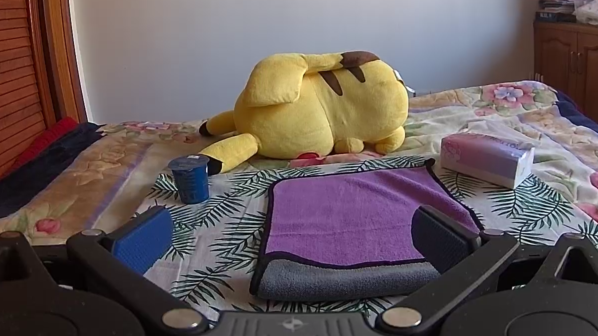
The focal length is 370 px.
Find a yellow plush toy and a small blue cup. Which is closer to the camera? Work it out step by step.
Yellow plush toy: pixel (320, 107), depth ≈ 78.1 cm
Small blue cup: pixel (190, 179), depth ≈ 56.7 cm
Depths: 56.7 < 78.1
Answer: small blue cup
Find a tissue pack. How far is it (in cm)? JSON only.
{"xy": [485, 159], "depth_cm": 55.0}
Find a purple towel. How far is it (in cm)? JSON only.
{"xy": [350, 217], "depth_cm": 50.1}
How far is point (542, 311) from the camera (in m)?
0.054
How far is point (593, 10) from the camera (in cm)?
121.5
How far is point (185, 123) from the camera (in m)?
1.073
